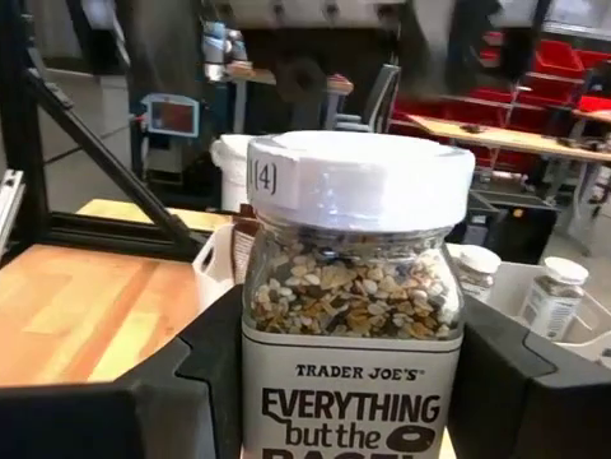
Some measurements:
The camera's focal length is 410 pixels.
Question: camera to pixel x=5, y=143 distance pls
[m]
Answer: Roughly 0.513 m from the viewpoint.

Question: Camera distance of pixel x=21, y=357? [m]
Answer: Somewhere near 0.385 m.

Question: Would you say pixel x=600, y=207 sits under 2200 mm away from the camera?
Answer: No.

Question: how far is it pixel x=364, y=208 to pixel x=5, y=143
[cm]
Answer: Straight line: 60.4 cm.

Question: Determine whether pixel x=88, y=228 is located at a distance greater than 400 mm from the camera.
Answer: Yes.

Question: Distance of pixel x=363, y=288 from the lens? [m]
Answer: Close to 0.072 m.

